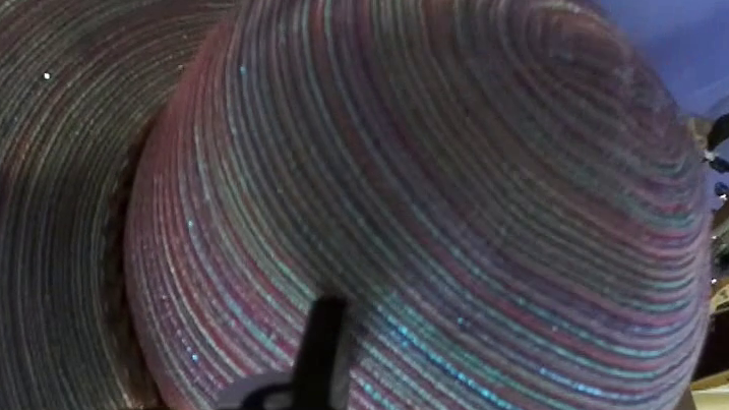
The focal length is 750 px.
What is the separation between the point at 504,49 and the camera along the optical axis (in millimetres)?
168

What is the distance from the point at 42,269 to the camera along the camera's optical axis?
0.219 metres

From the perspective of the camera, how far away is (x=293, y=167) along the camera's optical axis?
0.168m

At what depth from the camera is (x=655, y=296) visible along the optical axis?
0.555 ft

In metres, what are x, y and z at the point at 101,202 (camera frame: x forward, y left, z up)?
(0.237, 0.081, 0.000)

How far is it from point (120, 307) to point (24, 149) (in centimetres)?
5.7

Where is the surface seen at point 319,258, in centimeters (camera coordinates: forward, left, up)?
(16.5, 1.0, -1.2)

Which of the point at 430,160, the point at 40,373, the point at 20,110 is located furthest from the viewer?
the point at 20,110

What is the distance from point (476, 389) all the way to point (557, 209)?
4.3 cm

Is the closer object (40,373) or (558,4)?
(558,4)

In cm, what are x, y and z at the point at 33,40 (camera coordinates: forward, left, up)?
(24.4, 10.4, 5.1)

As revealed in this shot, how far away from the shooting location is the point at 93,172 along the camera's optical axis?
241mm

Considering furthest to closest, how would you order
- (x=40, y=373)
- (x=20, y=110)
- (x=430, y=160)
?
(x=20, y=110), (x=40, y=373), (x=430, y=160)

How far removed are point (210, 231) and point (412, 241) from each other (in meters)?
0.050

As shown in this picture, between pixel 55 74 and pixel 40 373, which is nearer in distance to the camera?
pixel 40 373

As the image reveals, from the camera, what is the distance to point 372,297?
161mm

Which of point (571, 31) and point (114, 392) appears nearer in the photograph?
point (571, 31)

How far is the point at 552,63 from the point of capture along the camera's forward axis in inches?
6.58

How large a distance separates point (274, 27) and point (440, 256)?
68 mm

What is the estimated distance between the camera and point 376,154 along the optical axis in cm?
16.4

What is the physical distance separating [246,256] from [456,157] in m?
0.053

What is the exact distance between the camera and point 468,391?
0.526ft

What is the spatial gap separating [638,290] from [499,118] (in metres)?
0.051
